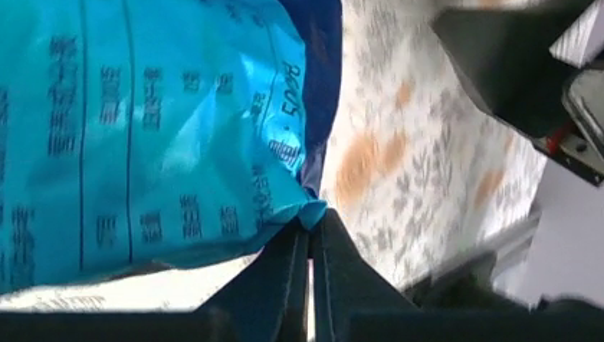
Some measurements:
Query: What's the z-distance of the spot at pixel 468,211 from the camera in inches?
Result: 21.6 in
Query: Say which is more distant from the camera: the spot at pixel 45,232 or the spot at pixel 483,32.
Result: The spot at pixel 483,32
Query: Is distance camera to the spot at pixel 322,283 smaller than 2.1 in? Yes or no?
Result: No
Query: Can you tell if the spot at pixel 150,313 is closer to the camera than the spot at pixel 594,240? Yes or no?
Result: Yes
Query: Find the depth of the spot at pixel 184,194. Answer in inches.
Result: 5.0 in
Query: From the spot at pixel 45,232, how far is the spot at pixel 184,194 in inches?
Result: 1.1 in
